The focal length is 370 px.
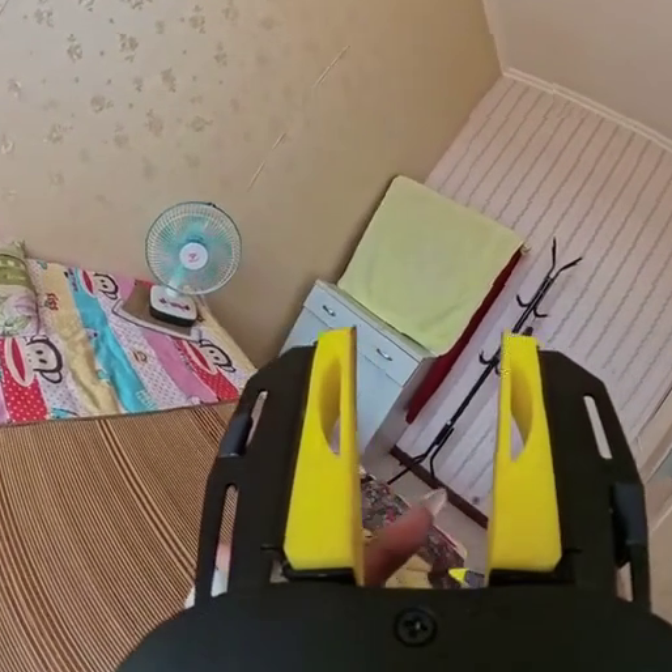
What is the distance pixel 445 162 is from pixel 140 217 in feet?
6.505

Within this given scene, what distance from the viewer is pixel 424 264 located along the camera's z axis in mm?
2021

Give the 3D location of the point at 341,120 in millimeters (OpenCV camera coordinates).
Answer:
(-20, -1042, 1643)

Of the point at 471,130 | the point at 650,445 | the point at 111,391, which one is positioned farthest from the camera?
the point at 471,130

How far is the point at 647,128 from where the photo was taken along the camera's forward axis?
162.5 centimetres

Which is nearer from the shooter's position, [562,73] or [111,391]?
[111,391]

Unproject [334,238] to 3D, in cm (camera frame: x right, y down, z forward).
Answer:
(-2.5, -56.8, 214.2)

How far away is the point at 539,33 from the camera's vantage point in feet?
5.264

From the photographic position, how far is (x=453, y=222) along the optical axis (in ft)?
6.442

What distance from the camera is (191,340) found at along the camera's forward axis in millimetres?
1259

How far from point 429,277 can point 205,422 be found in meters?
1.473

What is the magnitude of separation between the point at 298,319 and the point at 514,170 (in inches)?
67.21

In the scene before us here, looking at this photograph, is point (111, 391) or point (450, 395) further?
point (450, 395)

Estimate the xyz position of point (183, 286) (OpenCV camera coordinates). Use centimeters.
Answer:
(-54.7, -16.9, 127.9)

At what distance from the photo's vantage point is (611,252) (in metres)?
1.734

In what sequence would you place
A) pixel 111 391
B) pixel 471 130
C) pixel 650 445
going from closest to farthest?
pixel 111 391 → pixel 650 445 → pixel 471 130

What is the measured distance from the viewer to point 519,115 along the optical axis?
2115 millimetres

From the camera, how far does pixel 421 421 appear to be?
2.173m

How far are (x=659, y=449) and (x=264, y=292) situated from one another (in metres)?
2.335

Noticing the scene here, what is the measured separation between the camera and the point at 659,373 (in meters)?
1.528

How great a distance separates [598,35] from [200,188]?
225.3 cm

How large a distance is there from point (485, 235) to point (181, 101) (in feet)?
5.252

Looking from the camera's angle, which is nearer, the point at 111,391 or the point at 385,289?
the point at 111,391
